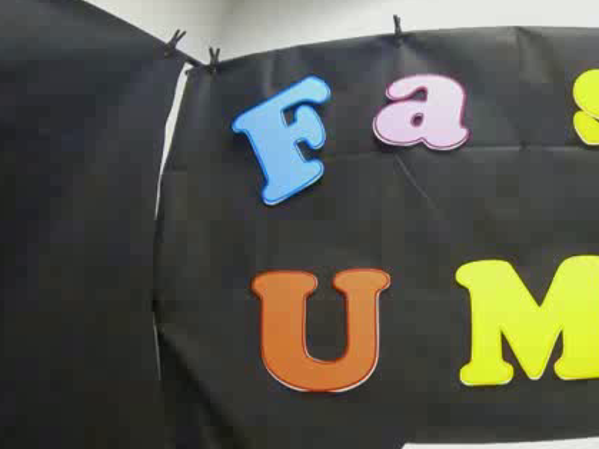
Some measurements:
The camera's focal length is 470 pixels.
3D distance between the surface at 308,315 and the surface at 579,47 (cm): 98.9
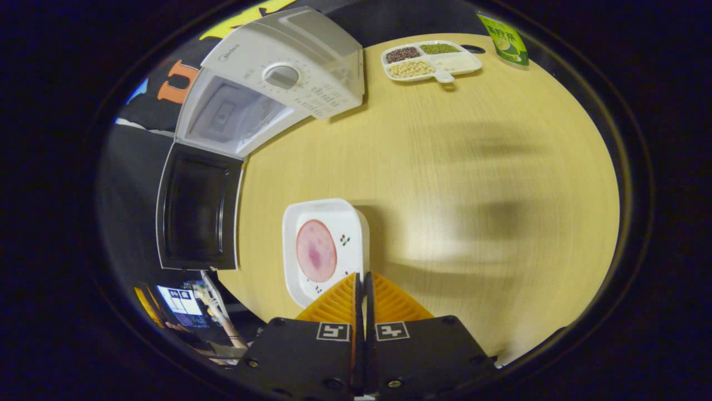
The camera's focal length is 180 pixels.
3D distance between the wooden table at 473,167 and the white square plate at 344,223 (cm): 15.2
